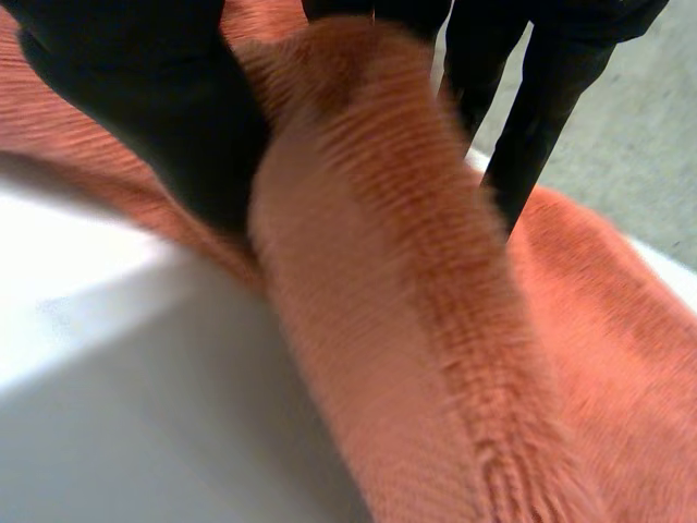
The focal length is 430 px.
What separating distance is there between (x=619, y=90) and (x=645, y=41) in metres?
0.051

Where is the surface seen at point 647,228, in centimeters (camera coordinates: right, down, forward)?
(35.8, -3.5, 50.3)

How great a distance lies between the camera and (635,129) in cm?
48.2

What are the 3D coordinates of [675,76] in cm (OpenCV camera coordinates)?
(35.3, -19.3, 45.3)

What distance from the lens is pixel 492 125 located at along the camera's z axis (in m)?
0.549

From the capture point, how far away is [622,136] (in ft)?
1.606

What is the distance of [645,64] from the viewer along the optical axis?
46.2 centimetres

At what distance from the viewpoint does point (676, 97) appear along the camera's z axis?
1.501 ft

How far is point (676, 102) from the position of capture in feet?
1.505

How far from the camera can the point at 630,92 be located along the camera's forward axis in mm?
474

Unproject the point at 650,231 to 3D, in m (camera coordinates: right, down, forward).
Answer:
(0.362, -0.031, 0.502)

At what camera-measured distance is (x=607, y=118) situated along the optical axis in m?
0.491

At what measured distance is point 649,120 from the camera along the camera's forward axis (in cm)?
47.4
